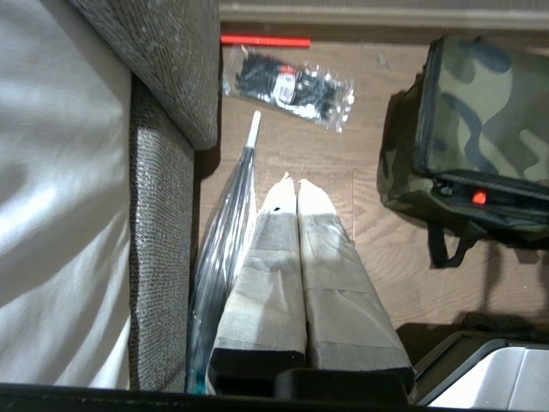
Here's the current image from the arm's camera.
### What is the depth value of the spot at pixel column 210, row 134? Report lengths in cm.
50 centimetres

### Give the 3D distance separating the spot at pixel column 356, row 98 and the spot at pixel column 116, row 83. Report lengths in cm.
50 centimetres

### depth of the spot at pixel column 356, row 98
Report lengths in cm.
69 centimetres

